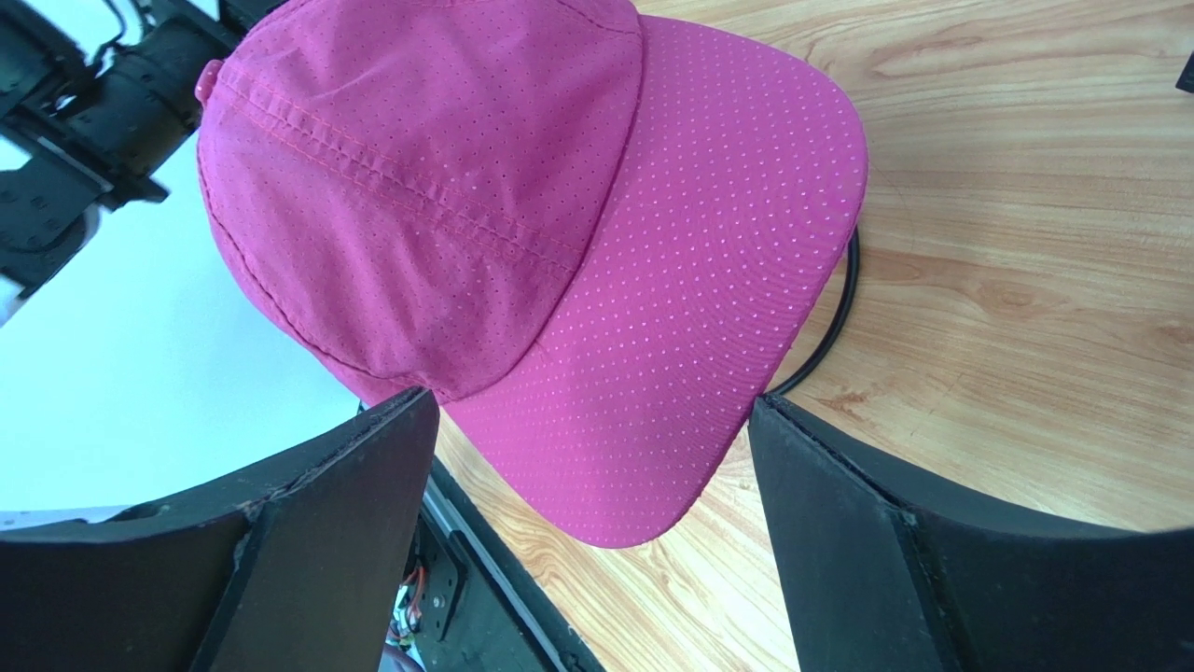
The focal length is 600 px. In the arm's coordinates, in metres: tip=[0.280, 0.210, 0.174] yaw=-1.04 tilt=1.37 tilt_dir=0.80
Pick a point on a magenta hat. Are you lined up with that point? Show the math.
Magenta hat: pixel (491, 210)
Going straight down, the gripper lands at: (907, 460)
Error right in the picture ≈ -0.021 m
Error up in the picture ≈ 0.059 m
Picture right, in the arm's axes = (cos(yaw), sin(yaw)) = (cos(-1.04), sin(-1.04)) = (0.506, -0.862)
Picture up, in the arm's axes = (-sin(yaw), cos(yaw)) = (0.862, 0.506)
Move = error right × picture right + error up × picture up = -0.021 × (0.506, -0.862) + 0.059 × (0.862, 0.506) = (0.040, 0.048) m
New position = tip + move = (0.280, 0.210) + (0.040, 0.048) = (0.320, 0.258) m
Length of the move = √(0.040² + 0.048²) = 0.062 m
Lined up (within 0.02 m)? 0.062 ≥ 0.02, so no
